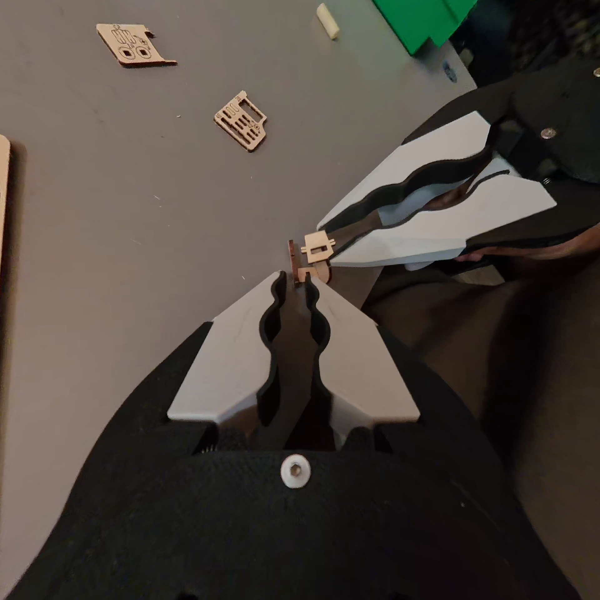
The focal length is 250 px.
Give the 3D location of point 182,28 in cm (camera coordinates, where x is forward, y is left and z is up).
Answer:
(16.0, 7.4, 17.2)

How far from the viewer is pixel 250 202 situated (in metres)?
0.157

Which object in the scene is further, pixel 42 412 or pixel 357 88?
pixel 357 88

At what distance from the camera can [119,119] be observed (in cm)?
12.9

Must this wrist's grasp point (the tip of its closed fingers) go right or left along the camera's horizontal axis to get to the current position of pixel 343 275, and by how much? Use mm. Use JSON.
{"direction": "right", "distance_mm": 31}

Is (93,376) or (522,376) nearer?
(93,376)

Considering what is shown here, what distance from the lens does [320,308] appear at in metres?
0.104

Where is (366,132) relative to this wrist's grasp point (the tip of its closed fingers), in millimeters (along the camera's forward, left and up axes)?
(83, -62, 142)

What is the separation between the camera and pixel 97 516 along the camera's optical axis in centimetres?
4.7

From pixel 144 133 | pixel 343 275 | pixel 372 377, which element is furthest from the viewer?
pixel 343 275

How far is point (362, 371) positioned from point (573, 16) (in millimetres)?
2037

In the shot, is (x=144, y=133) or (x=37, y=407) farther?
(x=144, y=133)

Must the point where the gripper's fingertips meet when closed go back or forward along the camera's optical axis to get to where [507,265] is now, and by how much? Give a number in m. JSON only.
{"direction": "forward", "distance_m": 0.119}

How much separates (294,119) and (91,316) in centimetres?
18.8

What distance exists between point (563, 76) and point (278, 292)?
174 mm

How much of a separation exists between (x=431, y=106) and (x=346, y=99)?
0.526 ft

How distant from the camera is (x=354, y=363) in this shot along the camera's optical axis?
0.259 ft

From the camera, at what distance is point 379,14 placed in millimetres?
301

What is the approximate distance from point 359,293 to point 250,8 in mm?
235

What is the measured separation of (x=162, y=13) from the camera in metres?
0.155

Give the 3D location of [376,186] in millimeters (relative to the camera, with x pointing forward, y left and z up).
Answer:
(135, -41, 61)

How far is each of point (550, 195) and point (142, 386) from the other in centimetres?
17.8

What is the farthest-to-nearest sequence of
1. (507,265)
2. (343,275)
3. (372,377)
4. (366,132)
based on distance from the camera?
(507,265) > (366,132) > (343,275) > (372,377)

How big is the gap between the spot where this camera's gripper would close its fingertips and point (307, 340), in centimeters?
4.0

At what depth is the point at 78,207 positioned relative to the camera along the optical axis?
112 millimetres

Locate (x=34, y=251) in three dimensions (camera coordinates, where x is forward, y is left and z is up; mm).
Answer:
(102, 107, 20)

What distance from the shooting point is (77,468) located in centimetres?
9.4
